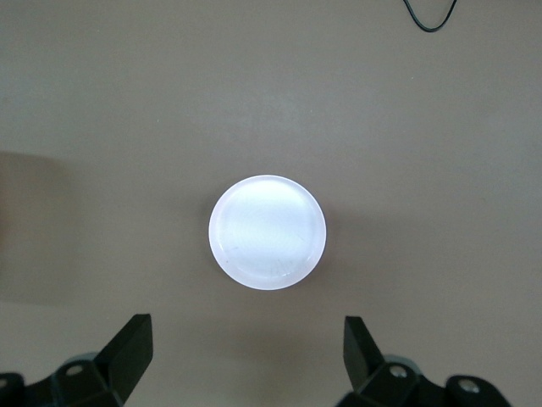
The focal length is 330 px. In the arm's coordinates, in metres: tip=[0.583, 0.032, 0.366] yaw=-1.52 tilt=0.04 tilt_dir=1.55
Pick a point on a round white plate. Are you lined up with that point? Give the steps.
Round white plate: pixel (268, 222)
Spot straight below the gripper: (274, 216)
Offset right in the picture ≈ -0.009 m
Offset up in the picture ≈ -0.010 m
Picture right, in the arm's axes = (cos(yaw), sin(yaw)) = (cos(-1.52), sin(-1.52)) = (0.051, -0.999)
Picture up, in the arm's axes = (-sin(yaw), cos(yaw)) = (0.999, 0.051)
Move = offset right · picture right + offset up · picture up = -0.009 · (0.051, -0.999) + (-0.010) · (0.999, 0.051) = (-0.010, 0.008) m
Goal = tip + move = (0.583, 0.032) + (-0.010, 0.008) = (0.573, 0.040) m
Distance to move = √((-0.010)² + 0.008²) = 0.013 m
Lined up (within 0.02 m)? 0.013 < 0.02, so yes
